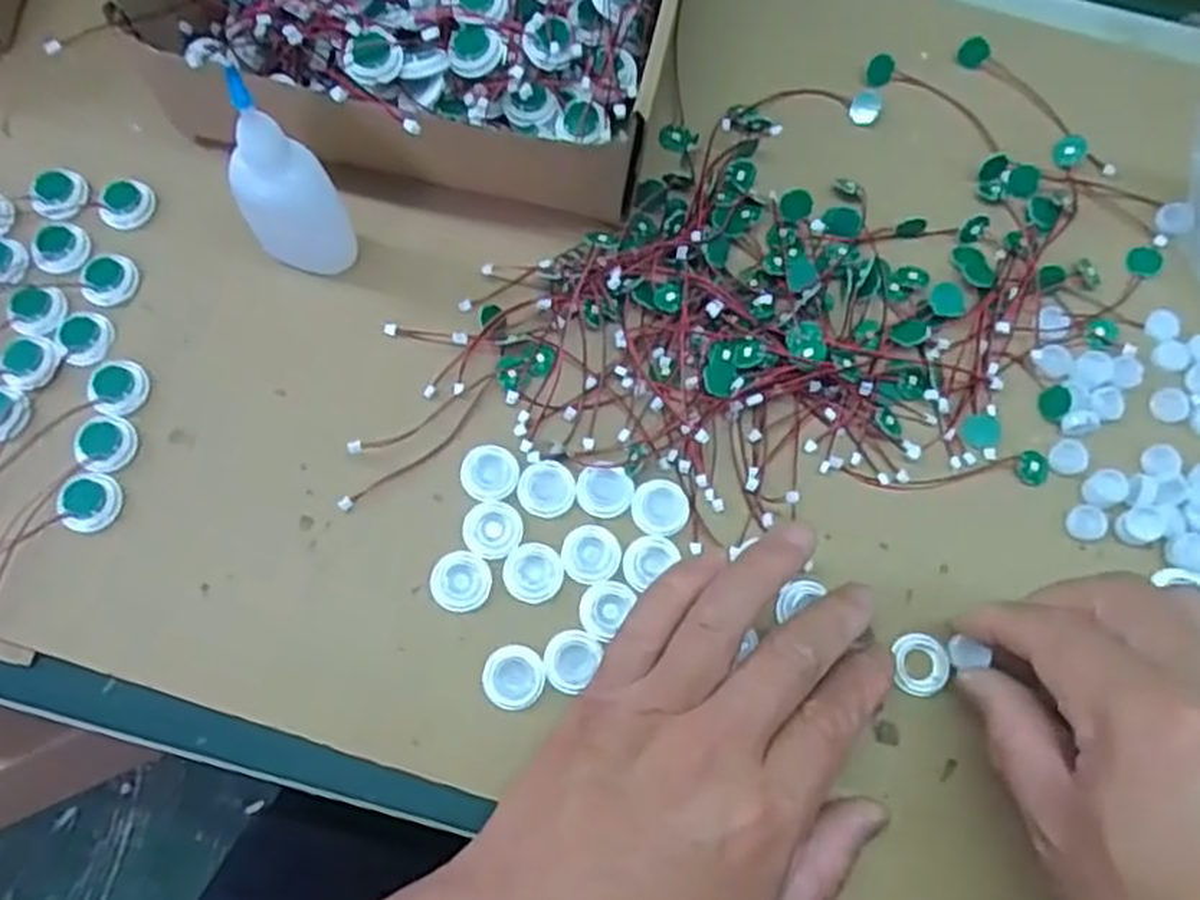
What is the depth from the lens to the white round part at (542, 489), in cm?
35.4
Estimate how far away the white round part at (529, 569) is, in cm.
34.4
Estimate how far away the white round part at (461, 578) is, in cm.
34.3
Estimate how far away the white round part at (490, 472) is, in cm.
35.4
